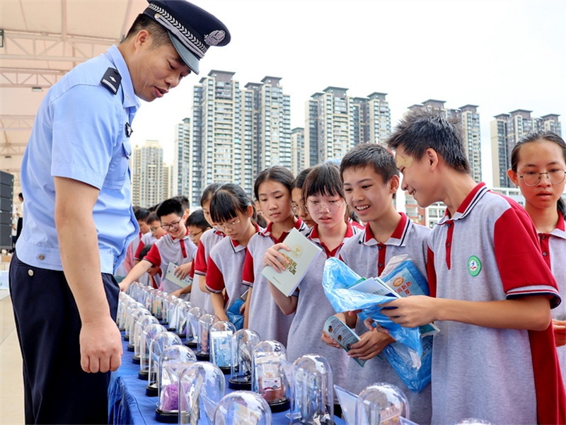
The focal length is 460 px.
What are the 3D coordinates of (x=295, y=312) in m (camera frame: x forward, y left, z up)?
(1.87, -0.05, -0.40)

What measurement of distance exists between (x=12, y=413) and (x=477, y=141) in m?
3.98

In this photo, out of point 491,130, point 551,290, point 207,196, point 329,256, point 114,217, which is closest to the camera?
point 551,290

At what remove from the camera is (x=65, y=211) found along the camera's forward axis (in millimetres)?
1032

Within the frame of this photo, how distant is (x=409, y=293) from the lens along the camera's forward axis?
4.18 feet

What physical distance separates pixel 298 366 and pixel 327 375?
7cm

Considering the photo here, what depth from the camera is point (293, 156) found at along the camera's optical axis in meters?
10.1

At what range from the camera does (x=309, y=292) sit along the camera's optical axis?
178 centimetres

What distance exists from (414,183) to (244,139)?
9.20m

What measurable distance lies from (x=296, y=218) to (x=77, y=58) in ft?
17.6

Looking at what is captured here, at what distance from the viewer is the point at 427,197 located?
4.05ft

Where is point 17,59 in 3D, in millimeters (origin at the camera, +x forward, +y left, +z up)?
(6293, 3600, 2081)

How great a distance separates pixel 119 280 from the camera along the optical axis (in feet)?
14.5

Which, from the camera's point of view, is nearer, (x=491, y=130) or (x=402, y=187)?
(x=402, y=187)

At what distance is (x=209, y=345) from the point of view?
73.6 inches

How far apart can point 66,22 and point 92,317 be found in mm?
5689

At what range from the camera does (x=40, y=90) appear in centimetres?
795

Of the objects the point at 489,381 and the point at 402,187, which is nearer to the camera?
the point at 489,381

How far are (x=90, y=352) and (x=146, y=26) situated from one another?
84 centimetres

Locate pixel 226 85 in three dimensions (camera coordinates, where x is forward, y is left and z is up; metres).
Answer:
(9.79, 1.19, 2.67)

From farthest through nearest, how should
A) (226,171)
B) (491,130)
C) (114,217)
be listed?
1. (226,171)
2. (491,130)
3. (114,217)

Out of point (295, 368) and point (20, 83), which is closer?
point (295, 368)

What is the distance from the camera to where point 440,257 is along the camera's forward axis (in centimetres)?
121
